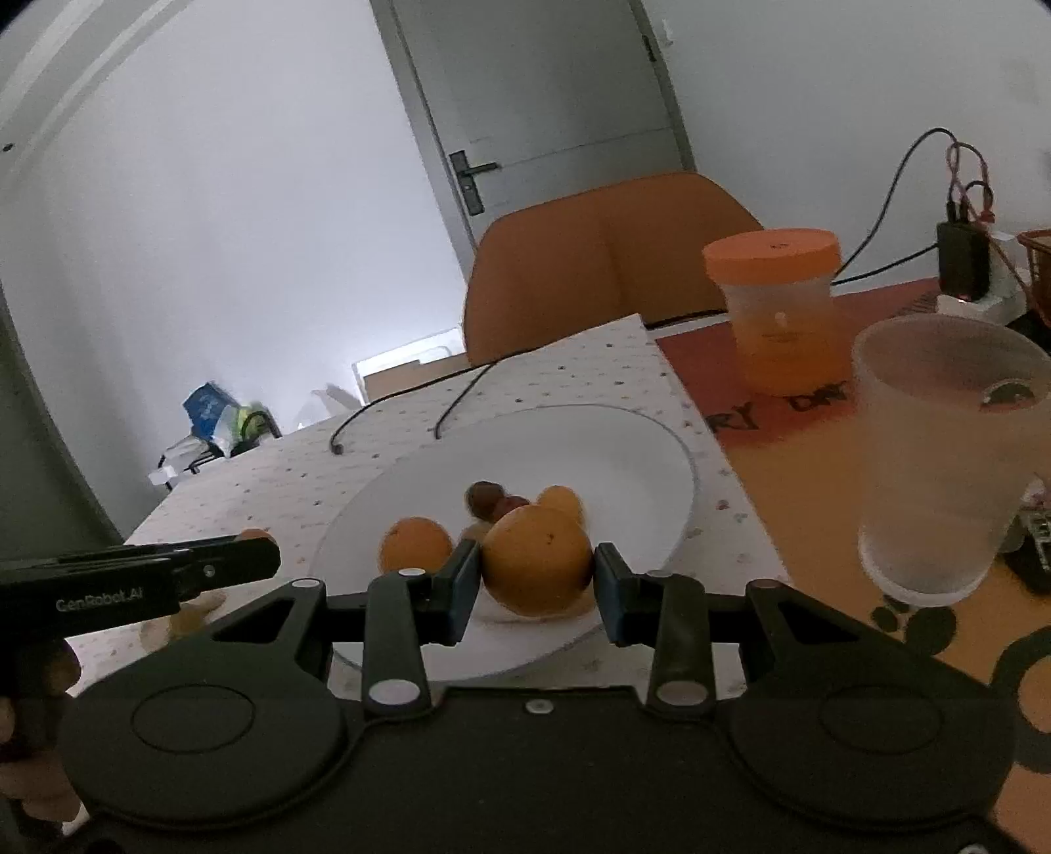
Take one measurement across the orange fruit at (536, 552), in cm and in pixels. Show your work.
Actual span ≈ 3.3 cm
Edge pixels: (536, 504), (536, 616)
Apparent span = 616 - 504 = 112 px
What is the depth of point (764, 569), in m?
0.194
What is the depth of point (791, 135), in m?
0.813
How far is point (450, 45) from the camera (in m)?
1.241
